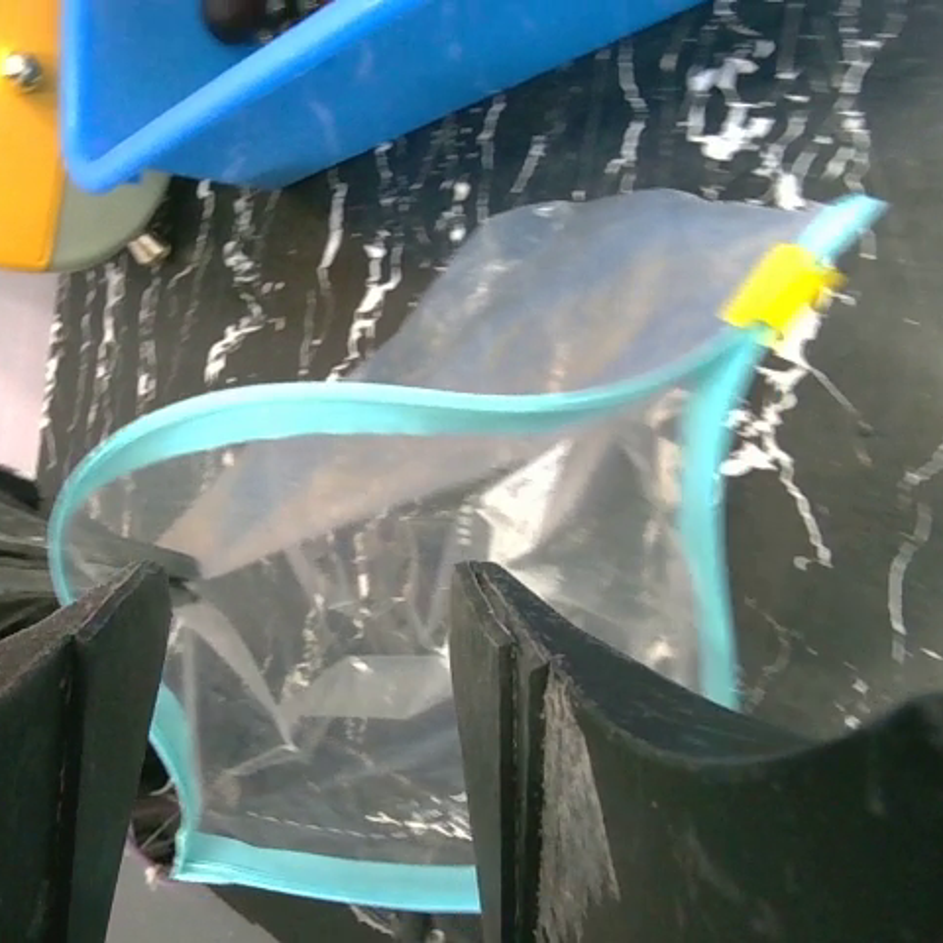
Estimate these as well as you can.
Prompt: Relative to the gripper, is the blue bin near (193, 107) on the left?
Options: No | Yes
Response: Yes

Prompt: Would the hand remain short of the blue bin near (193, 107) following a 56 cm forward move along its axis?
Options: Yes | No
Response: No

